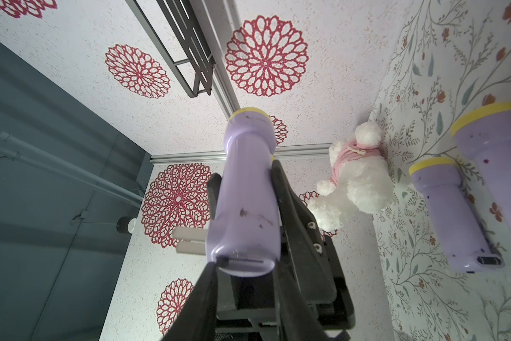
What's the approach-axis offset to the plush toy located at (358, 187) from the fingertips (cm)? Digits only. 24.0
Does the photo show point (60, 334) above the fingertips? no
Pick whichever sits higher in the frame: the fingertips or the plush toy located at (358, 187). the plush toy located at (358, 187)
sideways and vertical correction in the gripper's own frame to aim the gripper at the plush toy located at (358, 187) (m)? right by 0.205, then down by 0.106
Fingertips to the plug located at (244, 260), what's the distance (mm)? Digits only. 13
